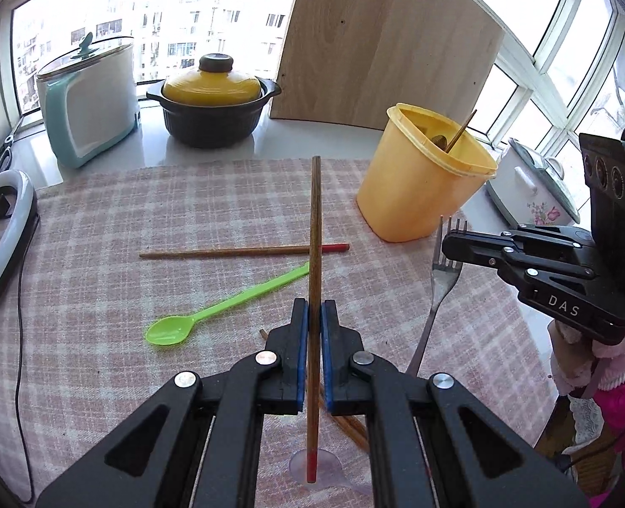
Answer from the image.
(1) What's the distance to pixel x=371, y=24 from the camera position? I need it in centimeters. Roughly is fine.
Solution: 32 cm
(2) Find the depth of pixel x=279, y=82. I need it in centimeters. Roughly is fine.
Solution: 37 cm
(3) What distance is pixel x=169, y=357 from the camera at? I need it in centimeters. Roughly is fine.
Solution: 18 cm
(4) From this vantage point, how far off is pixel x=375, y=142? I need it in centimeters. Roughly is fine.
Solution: 48 cm
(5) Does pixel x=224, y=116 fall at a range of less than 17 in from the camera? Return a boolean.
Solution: True
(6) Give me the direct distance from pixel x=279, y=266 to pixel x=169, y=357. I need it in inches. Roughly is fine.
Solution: 5 in
